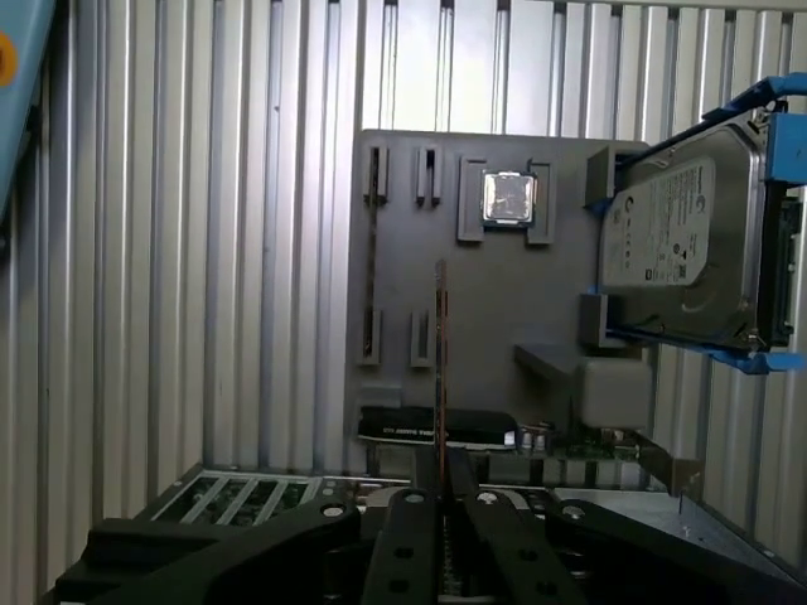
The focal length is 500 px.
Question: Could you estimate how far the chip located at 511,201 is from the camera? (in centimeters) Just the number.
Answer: 32.8

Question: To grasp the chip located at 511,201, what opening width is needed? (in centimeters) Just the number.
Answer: 3.5

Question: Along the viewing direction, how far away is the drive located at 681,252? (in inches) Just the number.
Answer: 9.6

